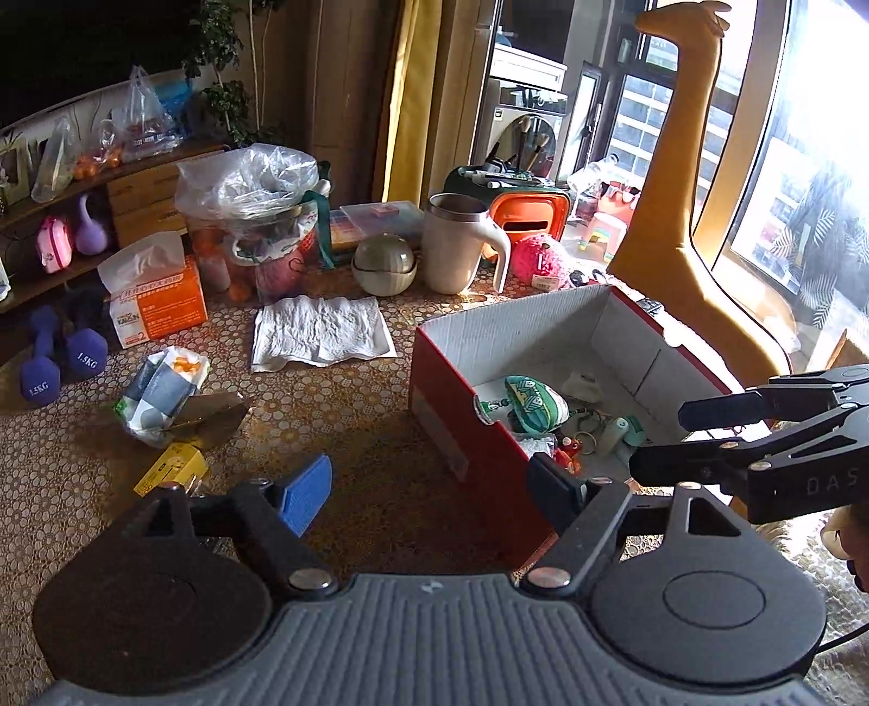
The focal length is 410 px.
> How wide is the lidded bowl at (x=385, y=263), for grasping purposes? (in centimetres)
8.9 cm
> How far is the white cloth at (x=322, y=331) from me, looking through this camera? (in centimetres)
50.2 cm
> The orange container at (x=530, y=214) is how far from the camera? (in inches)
25.1 in
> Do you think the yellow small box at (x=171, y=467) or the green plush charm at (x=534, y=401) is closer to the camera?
the yellow small box
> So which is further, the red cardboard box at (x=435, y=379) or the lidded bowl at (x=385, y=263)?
the lidded bowl
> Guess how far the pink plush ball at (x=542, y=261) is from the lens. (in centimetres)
60.9 cm
